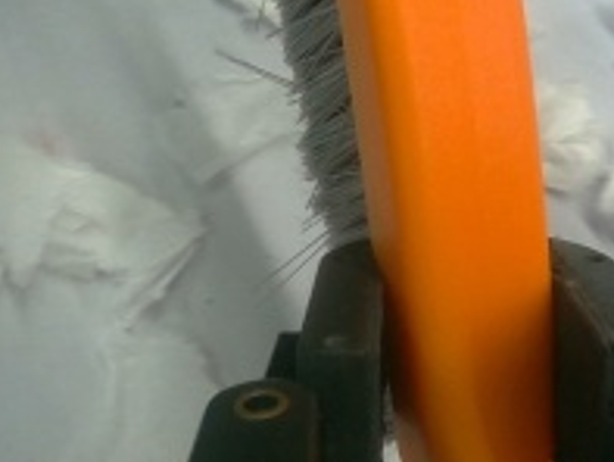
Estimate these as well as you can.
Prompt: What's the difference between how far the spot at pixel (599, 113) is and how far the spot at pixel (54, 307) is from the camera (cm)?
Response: about 3.9 cm

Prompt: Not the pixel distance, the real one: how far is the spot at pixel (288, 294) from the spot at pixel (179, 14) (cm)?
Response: about 11.7 cm

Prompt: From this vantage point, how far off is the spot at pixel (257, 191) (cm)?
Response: about 22.5 cm

